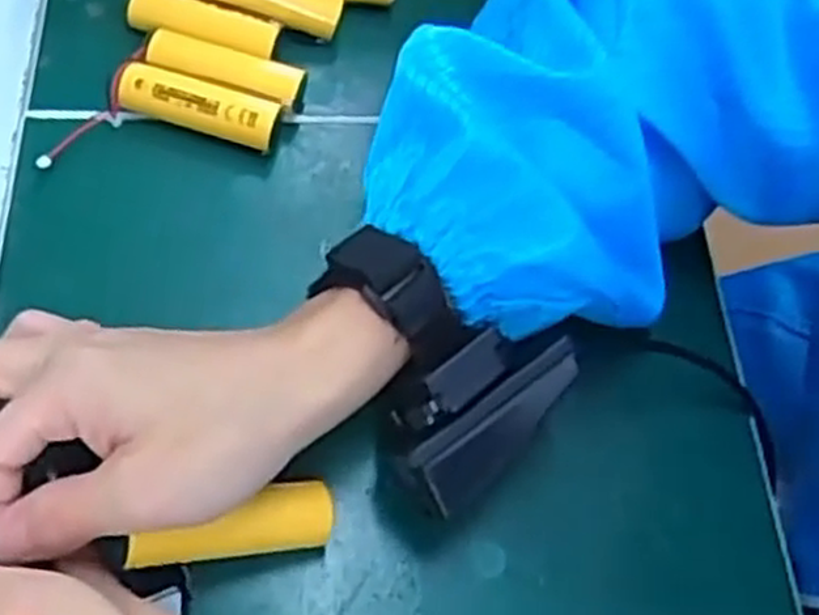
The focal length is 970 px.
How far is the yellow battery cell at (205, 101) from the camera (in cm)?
43.1
